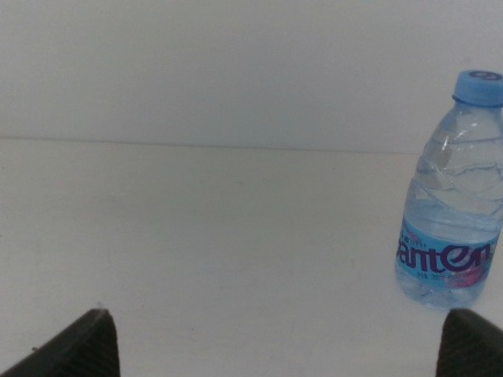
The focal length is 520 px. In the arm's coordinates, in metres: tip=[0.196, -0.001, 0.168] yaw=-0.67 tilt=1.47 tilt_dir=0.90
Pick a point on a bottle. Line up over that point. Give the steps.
Bottle: at (458, 189)
Going straight down, the gripper lands: below the picture
Error right in the picture ≈ 0.131 m
Error up in the picture ≈ 0.225 m
Picture right, in the arm's axes = (cos(yaw), sin(yaw)) = (cos(-0.67), sin(-0.67)) = (0.784, -0.621)
Picture up, in the arm's axes = (-sin(yaw), cos(yaw)) = (0.621, 0.784)
Move = error right × picture right + error up × picture up = 0.131 × (0.784, -0.621) + 0.225 × (0.621, 0.784) = (0.242, 0.095) m
New position = tip + move = (0.196, -0.001) + (0.242, 0.095) = (0.438, 0.094) m
Length of the move = √(0.242² + 0.095²) = 0.260 m
Already lined up (within 0.02 m)? 0.260 ≥ 0.02, so no
